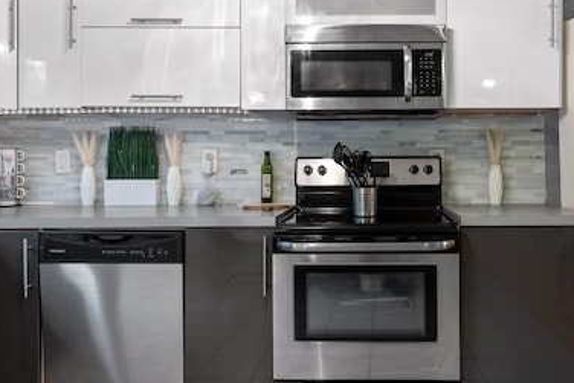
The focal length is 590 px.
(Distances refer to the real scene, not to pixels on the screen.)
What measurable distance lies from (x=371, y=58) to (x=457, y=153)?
2.38 ft

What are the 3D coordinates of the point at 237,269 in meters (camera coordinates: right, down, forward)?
(-0.20, 0.32, 2.47)

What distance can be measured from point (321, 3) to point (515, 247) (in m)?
1.37

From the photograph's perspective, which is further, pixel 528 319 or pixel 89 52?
pixel 89 52

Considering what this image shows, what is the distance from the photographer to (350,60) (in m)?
2.60

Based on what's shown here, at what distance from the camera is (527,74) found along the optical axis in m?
2.53

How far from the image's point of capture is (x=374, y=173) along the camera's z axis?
276cm

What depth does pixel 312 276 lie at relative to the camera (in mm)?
2383

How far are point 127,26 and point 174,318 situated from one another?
4.33ft

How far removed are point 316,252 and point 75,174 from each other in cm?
149

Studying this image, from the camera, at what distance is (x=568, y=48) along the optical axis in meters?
2.53

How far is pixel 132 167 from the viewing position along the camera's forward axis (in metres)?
3.08

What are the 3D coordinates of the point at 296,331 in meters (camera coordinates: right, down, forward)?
(0.05, 0.56, 2.40)

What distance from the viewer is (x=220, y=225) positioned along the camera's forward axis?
2472mm

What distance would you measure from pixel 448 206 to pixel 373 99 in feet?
2.27

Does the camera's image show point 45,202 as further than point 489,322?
Yes

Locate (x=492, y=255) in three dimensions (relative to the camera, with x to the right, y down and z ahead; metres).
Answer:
(0.83, 0.26, 2.33)

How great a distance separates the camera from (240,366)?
2.49 meters

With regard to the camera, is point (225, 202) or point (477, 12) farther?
point (225, 202)

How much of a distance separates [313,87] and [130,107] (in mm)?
856

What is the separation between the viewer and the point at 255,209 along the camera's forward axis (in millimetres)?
2802
